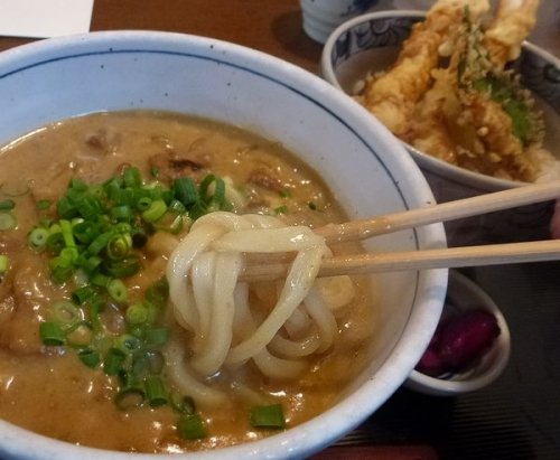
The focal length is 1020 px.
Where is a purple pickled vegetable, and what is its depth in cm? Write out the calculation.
Pixel: (459, 343)
Endpoints: (421, 372), (494, 316)
Size in pixels = √((494 - 421)² + (372 - 316)²) = 92 px
Physical size ≈ 4.2 cm
Depth = focal length × physical size / size in pixels = 1020 × 4.2 / 92 = 46.6 cm
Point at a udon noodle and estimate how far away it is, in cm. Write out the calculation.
Pixel: (234, 308)
Endpoints: (169, 285), (333, 312)
Size in pixels = √((333 - 169)² + (312 - 285)²) = 166 px
Physical size ≈ 6.5 cm
Depth = focal length × physical size / size in pixels = 1020 × 6.5 / 166 = 39.9 cm
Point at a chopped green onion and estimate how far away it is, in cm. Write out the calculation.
Pixel: (268, 416)
Endpoints: (250, 415), (285, 419)
Size in pixels = √((285 - 250)² + (419 - 415)²) = 35 px
Physical size ≈ 1.4 cm
Depth = focal length × physical size / size in pixels = 1020 × 1.4 / 35 = 40.8 cm
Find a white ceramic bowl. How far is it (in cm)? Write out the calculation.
Pixel: (491, 358)
Endpoints: (454, 395), (482, 290)
Size in pixels = √((482 - 454)² + (395 - 290)²) = 109 px
Physical size ≈ 5.0 cm
Depth = focal length × physical size / size in pixels = 1020 × 5.0 / 109 = 46.8 cm
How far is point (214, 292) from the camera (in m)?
0.394
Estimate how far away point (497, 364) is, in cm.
46.2
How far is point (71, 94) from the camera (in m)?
0.481
